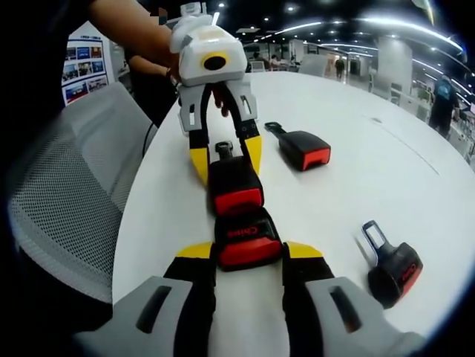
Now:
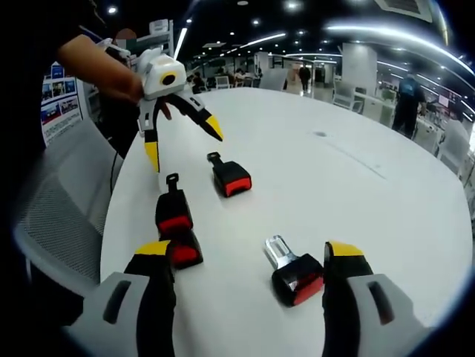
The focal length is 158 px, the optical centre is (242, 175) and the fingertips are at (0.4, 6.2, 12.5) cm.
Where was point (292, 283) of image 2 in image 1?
[396, 277]
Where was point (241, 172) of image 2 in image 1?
[319, 143]
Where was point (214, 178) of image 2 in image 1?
[282, 147]
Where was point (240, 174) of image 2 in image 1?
[318, 144]
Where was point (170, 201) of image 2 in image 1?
[228, 170]
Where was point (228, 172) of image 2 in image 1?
[304, 141]
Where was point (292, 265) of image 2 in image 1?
[393, 257]
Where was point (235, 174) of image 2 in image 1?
[313, 144]
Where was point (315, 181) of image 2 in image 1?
[385, 164]
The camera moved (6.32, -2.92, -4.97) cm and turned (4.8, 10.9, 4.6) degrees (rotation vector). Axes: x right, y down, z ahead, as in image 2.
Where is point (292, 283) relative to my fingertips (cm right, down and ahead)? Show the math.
Match in image 1: (396, 277)
Lens distortion: too large to triangulate
Depth by eye ≈ 11.4 cm
Right of the camera ≈ 4.6 cm
Down from the camera ≈ 9.8 cm
Offset = (right, down, depth) - fingertips = (4.6, 9.8, 11.4) - (0.4, 6.2, 12.5) = (4.2, 3.6, -1.1) cm
Is that point where the fingertips would close? no
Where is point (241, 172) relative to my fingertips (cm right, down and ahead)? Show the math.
Match in image 1: (319, 143)
Lens distortion: too large to triangulate
Depth by eye ≈ 25.9 cm
Right of the camera = (x - centre x) × depth / focal length = (241 - 242) × 25.9 / 158 = -0.2 cm
Down from the camera = (y - centre y) × depth / focal length = (172 - 175) × 25.9 / 158 = -0.5 cm
Offset = (right, down, depth) - fingertips = (-0.2, -0.5, 25.9) - (0.4, 6.2, 12.5) = (-0.6, -6.7, 13.4) cm
Is that point where the fingertips would close? no
